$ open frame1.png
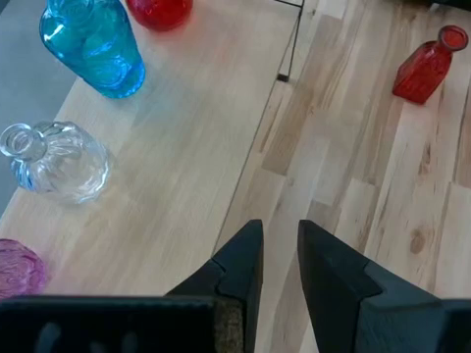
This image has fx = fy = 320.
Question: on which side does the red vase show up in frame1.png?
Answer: Right

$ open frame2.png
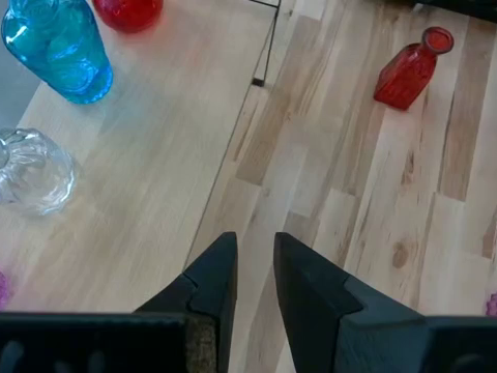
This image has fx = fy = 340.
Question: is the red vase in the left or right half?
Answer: Right

